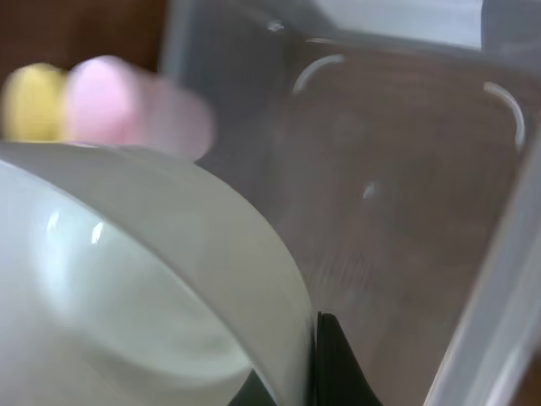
The distance from the camera to the spot at (443, 380) comes out to 21.9 cm.
The Euclidean distance from the spot at (220, 261) to the spot at (33, 300) measures 8.1 cm.
For the spot at (19, 314) versus the spot at (467, 217), the deeper object is the spot at (467, 217).
Comparing how far the spot at (33, 300) and the spot at (30, 40) are from the camera, the farther is the spot at (30, 40).
